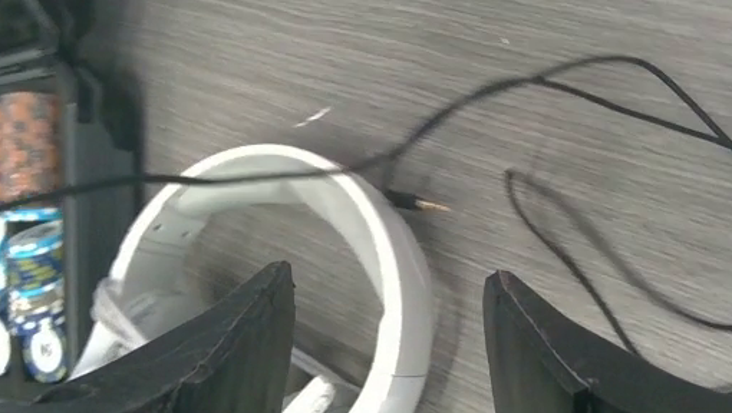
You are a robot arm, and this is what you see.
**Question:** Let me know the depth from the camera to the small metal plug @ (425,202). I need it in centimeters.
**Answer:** 30.8

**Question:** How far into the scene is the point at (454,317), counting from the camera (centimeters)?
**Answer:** 30.0

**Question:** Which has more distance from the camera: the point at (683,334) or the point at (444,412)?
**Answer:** point at (444,412)

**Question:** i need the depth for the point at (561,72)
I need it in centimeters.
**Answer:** 27.5

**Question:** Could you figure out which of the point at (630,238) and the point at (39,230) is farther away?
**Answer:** point at (39,230)

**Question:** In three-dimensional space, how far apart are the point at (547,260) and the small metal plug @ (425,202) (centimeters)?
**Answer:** 6.6

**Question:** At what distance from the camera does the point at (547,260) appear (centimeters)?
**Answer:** 27.7

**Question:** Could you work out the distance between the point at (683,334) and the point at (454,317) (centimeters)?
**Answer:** 10.2

